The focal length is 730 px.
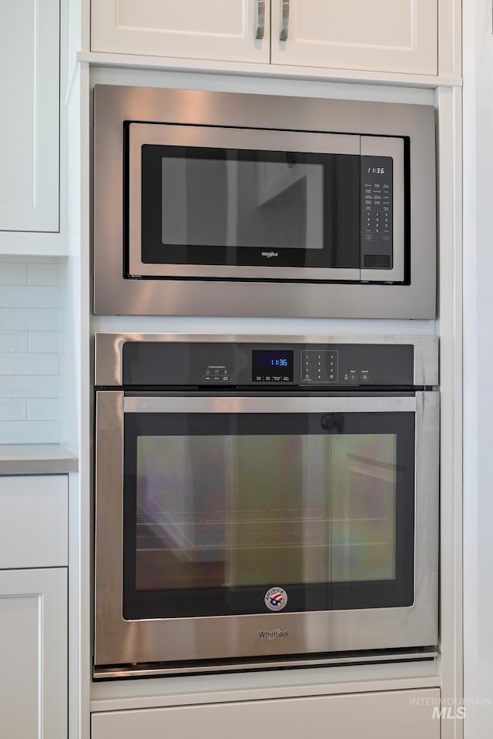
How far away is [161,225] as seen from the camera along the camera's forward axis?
57.4 inches

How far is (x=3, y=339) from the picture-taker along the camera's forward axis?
80.7 inches

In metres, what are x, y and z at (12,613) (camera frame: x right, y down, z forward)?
(-0.48, 0.50, 1.48)

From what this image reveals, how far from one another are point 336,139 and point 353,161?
60 millimetres

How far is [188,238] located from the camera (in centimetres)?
148

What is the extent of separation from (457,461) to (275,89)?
884 millimetres

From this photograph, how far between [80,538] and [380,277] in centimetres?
82

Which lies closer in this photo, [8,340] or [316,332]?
[316,332]

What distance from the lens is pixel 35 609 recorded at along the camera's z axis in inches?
58.5

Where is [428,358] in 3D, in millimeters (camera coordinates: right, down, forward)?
(393, -23, 1566)

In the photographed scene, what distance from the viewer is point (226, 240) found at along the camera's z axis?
58.7 inches

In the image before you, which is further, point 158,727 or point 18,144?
point 18,144

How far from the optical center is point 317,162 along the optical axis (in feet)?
5.02

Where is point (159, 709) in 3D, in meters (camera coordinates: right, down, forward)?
(-0.17, 0.68, 1.45)

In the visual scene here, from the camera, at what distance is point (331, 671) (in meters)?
1.52

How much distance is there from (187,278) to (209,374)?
201 millimetres

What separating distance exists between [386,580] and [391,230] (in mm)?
745

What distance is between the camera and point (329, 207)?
1535mm

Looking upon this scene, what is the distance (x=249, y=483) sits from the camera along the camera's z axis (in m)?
1.49

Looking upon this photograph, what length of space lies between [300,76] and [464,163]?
0.40m

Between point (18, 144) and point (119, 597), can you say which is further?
point (18, 144)
